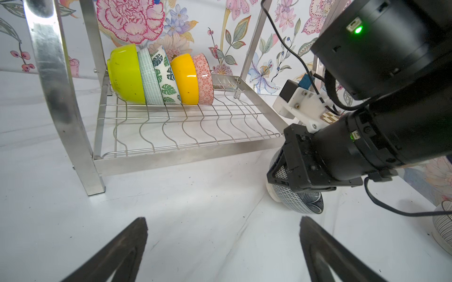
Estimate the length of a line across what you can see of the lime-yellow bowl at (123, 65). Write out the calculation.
True span ≈ 5.7 cm
Edge pixels: (110, 79), (140, 73)
Span in the image = √((140 − 110)² + (79 − 73)²) = 31 px
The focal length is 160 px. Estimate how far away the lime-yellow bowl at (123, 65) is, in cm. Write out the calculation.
Depth = focal length × true span / span in the image = 160 × 5.7 / 31 = 29.4 cm
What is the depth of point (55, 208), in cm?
20.3
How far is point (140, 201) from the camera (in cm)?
23.6
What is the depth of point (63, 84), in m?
0.14
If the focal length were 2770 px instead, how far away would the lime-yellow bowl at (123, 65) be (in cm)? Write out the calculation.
Depth = focal length × true span / span in the image = 2770 × 5.7 / 31 = 509.3 cm
